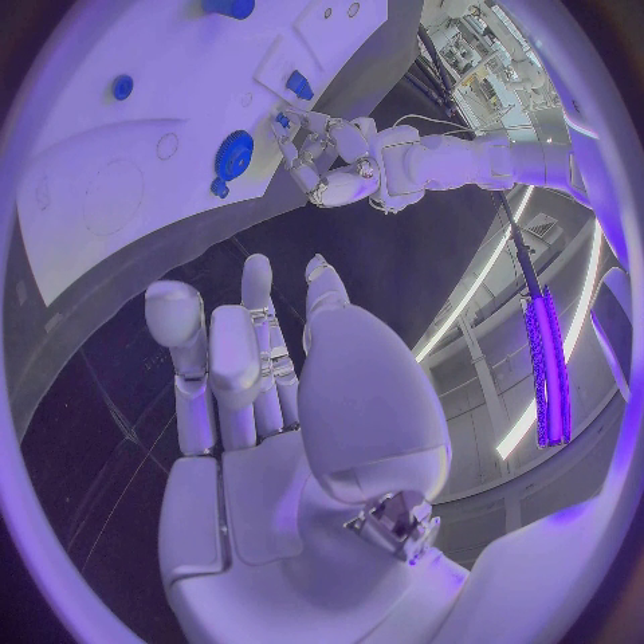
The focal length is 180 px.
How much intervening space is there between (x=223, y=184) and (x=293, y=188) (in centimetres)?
34.6

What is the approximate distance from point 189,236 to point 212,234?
63mm

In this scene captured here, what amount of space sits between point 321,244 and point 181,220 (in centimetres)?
72.6

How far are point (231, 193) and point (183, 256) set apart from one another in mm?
121

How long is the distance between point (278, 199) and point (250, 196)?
16.5 centimetres

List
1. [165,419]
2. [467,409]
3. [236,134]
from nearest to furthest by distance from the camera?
[236,134] → [165,419] → [467,409]

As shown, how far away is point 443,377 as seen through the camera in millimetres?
2323

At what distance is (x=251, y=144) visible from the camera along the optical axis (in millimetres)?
194

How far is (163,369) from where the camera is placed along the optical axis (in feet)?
1.791

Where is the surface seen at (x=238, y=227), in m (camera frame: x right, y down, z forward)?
(-0.180, -0.175, 0.376)

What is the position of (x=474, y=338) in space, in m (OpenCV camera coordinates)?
(2.046, 0.178, 1.803)

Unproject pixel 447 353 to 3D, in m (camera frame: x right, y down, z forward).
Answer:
(2.052, 0.400, 2.369)

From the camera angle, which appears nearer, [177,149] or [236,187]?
[177,149]

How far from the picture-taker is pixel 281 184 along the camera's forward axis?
41.2 centimetres

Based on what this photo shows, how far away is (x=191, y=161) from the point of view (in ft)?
0.477

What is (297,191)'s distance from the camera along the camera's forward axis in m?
0.545

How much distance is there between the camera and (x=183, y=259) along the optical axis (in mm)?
261

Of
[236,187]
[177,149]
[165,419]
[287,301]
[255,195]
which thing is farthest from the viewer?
[287,301]

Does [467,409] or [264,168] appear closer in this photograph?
[264,168]

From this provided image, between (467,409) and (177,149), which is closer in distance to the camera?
(177,149)

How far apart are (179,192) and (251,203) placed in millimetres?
211

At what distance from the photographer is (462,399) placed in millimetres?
1930

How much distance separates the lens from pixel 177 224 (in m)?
0.199
